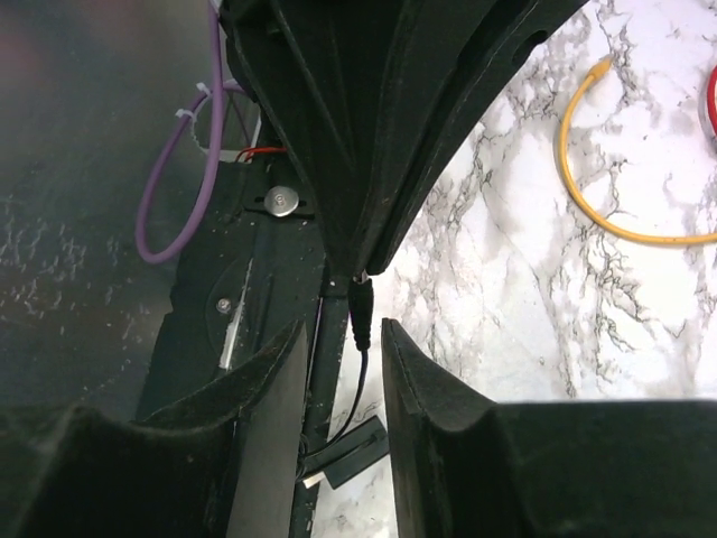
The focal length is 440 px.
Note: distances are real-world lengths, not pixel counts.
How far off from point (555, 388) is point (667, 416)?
321mm

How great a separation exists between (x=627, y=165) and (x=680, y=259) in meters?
0.093

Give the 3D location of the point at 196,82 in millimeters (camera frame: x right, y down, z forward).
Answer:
(-166, -191, 440)

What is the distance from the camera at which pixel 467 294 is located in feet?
1.151

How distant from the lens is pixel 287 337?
124 millimetres

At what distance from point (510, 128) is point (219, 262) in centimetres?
28.8

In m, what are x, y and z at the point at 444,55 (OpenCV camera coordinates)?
(0.017, -0.043, 0.088)

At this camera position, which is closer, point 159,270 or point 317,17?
point 317,17

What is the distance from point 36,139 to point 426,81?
0.481 m

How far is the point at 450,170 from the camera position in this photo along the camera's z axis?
39.2cm

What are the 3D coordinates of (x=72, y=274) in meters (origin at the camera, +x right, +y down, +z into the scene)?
(-0.247, 0.002, 0.372)

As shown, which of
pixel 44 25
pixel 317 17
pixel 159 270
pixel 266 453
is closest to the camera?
pixel 266 453

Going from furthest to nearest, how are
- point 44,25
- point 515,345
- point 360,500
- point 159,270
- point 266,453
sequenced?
point 44,25 > point 159,270 > point 515,345 > point 360,500 > point 266,453

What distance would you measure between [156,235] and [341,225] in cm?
30.3

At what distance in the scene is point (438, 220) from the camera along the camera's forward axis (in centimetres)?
37.6

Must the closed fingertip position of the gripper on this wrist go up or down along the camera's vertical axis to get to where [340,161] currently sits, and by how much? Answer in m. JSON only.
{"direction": "up", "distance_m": 0.050}

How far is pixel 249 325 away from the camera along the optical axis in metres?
0.350

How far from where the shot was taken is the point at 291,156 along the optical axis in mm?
133

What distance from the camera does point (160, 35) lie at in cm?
46.7

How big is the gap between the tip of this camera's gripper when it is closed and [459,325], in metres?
0.211

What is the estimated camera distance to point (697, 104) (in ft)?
1.326

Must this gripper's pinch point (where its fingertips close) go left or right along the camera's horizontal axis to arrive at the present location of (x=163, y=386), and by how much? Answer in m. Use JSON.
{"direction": "left", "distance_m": 0.146}

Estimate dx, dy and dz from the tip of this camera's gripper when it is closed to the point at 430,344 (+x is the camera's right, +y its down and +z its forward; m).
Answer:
(0.059, 0.037, 0.189)

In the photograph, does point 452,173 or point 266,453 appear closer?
point 266,453

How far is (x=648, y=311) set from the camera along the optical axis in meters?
0.339

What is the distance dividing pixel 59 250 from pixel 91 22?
27.5 centimetres
